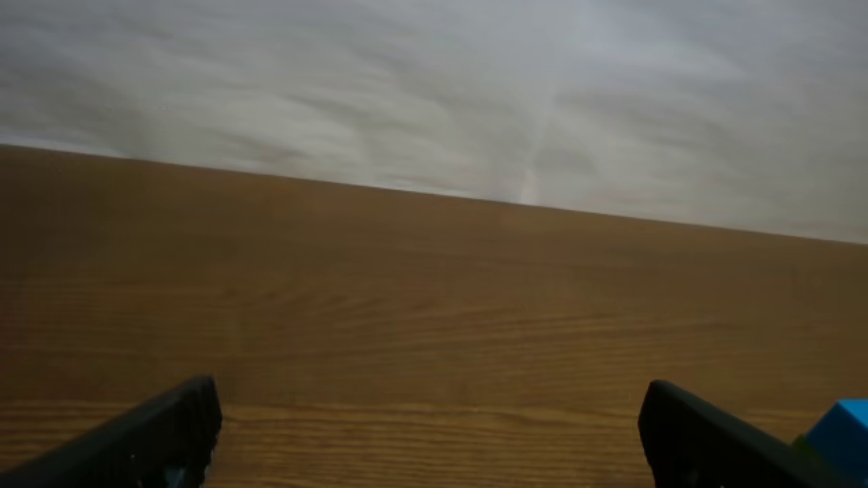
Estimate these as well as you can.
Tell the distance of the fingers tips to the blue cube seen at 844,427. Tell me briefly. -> The distance separating the blue cube seen at 844,427 from the fingertips is 0.250m.
